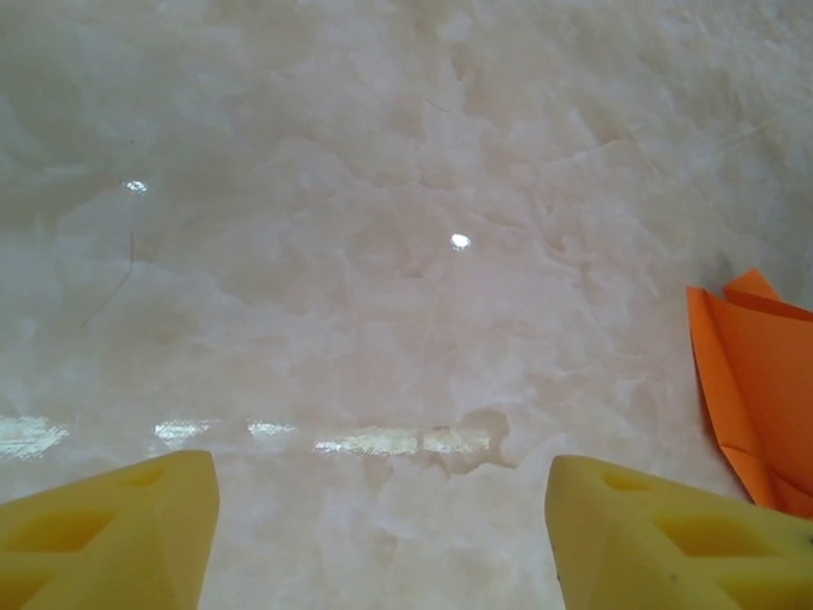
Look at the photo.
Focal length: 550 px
Check whether the orange paper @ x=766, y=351 sits less than 4.8 inches away from the jaw tips.
Answer: No
